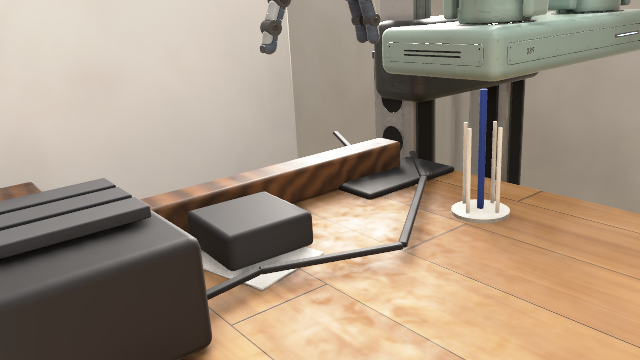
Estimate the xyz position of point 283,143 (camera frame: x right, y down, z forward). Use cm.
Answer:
(-10.9, -10.9, 166.6)

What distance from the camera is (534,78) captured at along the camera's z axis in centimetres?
245.1

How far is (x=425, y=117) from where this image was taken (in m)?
1.24

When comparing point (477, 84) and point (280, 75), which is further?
point (280, 75)

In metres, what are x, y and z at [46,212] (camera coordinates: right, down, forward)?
(-0.269, 0.032, 0.549)

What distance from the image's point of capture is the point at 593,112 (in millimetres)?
2280

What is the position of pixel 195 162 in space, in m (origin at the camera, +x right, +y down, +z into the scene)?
(-0.334, -0.047, 1.500)

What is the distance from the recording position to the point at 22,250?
48.7cm

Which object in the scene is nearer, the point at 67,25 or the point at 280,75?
the point at 67,25

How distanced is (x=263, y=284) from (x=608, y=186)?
6.778ft

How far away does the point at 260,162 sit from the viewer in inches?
64.14

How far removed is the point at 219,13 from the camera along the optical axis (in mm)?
1456

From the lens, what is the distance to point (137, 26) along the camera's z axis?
1.33 m

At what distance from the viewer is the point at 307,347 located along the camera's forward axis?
0.54 m

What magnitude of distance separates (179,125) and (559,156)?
5.665ft

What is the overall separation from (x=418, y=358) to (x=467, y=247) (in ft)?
0.84

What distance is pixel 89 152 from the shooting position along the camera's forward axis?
132.4 cm

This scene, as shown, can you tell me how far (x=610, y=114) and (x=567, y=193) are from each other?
0.40 meters

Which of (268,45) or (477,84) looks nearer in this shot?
(268,45)

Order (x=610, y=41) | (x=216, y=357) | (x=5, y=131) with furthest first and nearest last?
(x=5, y=131) → (x=610, y=41) → (x=216, y=357)

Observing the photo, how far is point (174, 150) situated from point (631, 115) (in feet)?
5.73

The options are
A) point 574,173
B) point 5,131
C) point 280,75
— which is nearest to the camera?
point 5,131

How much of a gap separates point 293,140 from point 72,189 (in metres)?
1.09
